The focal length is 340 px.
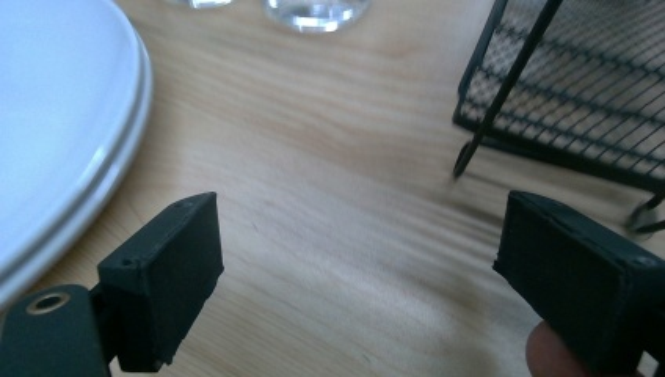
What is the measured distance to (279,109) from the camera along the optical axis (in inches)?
6.09

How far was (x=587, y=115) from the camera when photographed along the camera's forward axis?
146 mm

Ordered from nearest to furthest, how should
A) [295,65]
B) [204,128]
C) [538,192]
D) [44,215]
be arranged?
[44,215] < [538,192] < [204,128] < [295,65]

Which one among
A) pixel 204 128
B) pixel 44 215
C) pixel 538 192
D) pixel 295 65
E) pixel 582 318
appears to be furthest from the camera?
pixel 295 65

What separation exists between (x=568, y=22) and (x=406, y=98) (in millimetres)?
103

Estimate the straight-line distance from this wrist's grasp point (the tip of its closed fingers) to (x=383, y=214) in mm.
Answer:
17

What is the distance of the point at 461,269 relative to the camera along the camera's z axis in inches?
4.48

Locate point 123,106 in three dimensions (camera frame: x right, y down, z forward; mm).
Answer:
(-76, -30, 123)

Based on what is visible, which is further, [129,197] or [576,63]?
[576,63]

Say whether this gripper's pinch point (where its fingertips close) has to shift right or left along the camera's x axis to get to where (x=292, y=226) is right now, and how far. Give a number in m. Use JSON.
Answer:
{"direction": "left", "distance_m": 0.023}

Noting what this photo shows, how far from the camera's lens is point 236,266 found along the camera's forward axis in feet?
0.382

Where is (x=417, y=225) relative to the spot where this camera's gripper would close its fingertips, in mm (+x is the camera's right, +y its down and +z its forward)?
(22, 7, 10)

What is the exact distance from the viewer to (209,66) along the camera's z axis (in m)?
0.171

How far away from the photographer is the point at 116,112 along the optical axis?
122 mm

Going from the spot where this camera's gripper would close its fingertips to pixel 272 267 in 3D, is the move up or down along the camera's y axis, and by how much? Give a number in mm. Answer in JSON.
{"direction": "down", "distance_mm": 20}

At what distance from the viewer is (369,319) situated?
0.349 ft

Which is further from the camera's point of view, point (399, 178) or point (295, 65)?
point (295, 65)

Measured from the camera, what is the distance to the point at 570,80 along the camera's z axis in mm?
158

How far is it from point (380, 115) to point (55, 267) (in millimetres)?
136

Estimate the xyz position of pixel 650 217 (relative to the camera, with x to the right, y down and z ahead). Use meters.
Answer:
(0.108, 0.010, 0.115)

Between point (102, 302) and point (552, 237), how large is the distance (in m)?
0.088

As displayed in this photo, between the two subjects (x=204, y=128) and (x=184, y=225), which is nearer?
(x=184, y=225)

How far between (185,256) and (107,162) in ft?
0.211

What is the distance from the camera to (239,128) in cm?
14.9

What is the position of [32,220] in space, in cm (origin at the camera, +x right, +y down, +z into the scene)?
(-8.8, 1.0, 10.0)

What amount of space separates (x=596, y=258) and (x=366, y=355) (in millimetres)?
66

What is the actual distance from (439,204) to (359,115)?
0.053 meters
